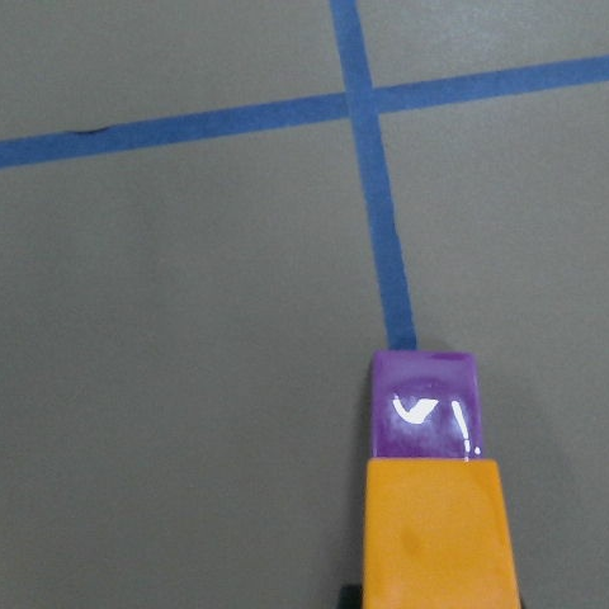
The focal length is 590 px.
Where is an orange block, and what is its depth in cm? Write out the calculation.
Location: (438, 552)
Edges: (364, 533), (508, 533)
Size in the image = 508 - 364 = 144 px
Physical size ~ 3.4 cm
Depth = focal length * physical size / size in the image = 590 * 3.4 / 144 = 13.9 cm
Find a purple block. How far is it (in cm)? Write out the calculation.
Location: (426, 415)
Edges: (372, 404), (478, 404)
Size in the image = 478 - 372 = 106 px
Physical size ~ 3.2 cm
Depth = focal length * physical size / size in the image = 590 * 3.2 / 106 = 17.8 cm
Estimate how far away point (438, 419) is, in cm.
17.2
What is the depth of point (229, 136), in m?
0.209
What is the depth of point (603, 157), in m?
0.213
